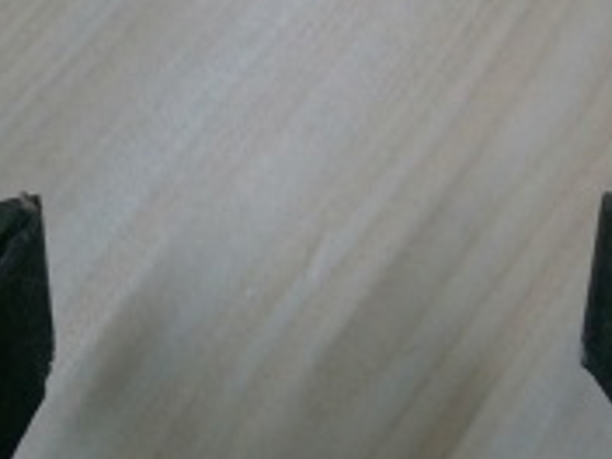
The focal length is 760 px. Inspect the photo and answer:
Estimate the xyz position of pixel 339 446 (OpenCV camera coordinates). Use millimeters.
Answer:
(5, 33, 118)

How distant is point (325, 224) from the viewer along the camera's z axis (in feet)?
0.42

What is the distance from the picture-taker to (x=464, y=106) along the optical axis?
0.14m

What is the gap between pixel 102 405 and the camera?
0.387ft

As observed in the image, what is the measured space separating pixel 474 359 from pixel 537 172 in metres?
0.04

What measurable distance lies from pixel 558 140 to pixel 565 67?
0.049 ft

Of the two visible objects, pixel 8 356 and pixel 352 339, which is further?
pixel 352 339

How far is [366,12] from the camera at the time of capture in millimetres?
141

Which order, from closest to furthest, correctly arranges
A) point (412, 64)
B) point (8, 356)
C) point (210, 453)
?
point (8, 356) → point (210, 453) → point (412, 64)

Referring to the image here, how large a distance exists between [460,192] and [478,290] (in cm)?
1.7

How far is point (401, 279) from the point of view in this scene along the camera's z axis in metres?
0.13

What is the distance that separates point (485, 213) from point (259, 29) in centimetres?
5.3

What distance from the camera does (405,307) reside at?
125 mm

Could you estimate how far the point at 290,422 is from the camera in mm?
119

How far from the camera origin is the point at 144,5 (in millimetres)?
139

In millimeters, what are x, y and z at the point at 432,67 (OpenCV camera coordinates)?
(23, -30, 138)

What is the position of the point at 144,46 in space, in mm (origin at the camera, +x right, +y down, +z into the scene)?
(-30, -34, 137)

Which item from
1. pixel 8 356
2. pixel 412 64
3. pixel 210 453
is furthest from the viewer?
pixel 412 64

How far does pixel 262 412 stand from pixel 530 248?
0.05 metres

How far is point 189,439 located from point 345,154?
5.4 centimetres

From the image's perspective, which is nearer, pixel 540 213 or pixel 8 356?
pixel 8 356

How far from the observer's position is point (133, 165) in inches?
5.11
